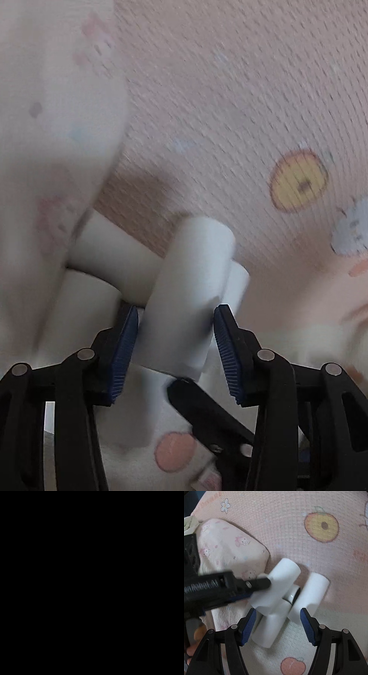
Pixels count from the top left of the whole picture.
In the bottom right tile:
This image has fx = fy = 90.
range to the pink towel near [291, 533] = 158 millimetres
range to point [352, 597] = 135 millimetres
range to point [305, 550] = 162 millimetres
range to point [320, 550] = 148 millimetres
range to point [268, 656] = 124 millimetres
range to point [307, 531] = 139 millimetres
